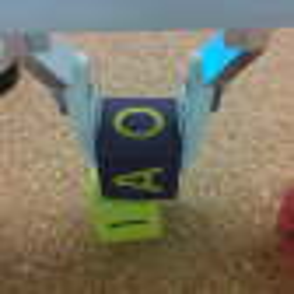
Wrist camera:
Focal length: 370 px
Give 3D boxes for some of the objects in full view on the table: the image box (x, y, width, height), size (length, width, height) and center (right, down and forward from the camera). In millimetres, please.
- yellow-green block: [91, 168, 70, 74], [34, 24, 34], [-11, 33, 198] mm

